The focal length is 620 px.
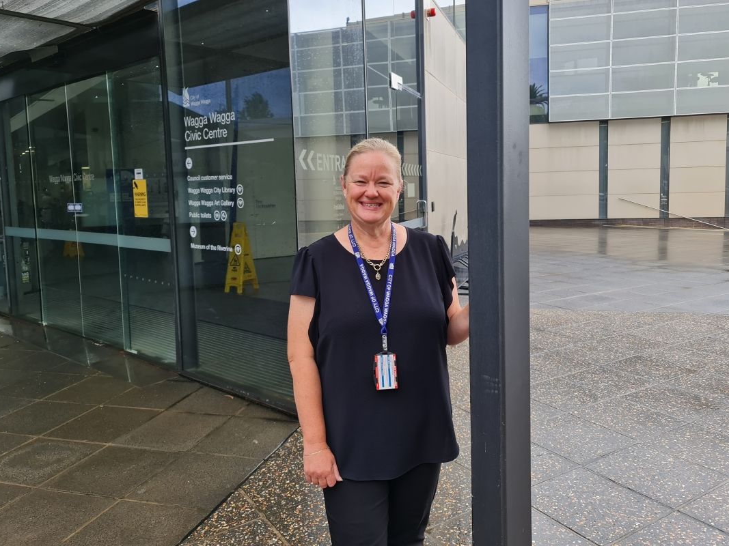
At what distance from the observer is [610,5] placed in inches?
983

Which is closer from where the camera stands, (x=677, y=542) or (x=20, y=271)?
(x=677, y=542)

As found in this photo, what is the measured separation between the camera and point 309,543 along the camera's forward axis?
296 cm

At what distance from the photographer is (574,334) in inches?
267

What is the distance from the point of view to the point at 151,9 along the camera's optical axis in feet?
18.3

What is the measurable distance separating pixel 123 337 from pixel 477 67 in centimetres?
626

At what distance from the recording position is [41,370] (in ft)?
20.4

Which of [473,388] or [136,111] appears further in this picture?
[136,111]

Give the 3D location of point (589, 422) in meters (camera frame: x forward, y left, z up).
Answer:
(4.25, -1.56, -1.03)

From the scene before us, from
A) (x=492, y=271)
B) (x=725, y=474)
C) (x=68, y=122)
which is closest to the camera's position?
(x=492, y=271)

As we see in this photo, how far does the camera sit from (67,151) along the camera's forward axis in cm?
728

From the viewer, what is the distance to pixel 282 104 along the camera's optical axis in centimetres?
447

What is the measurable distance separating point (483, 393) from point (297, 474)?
2428 millimetres

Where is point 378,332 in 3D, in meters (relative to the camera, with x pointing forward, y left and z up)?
(1.89, -0.04, -0.18)

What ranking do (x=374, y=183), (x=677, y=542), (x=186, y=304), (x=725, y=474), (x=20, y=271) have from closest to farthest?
1. (x=374, y=183)
2. (x=677, y=542)
3. (x=725, y=474)
4. (x=186, y=304)
5. (x=20, y=271)

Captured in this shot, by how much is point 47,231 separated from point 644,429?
23.8 ft

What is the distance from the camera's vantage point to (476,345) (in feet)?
5.08

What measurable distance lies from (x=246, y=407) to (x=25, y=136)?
217 inches

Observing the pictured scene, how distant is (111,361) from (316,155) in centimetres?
351

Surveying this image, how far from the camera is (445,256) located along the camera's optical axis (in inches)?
81.9

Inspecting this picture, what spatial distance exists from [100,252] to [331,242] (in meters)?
5.77

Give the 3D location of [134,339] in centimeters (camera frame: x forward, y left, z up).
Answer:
(668, 245, -71)

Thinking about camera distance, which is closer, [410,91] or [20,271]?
[410,91]
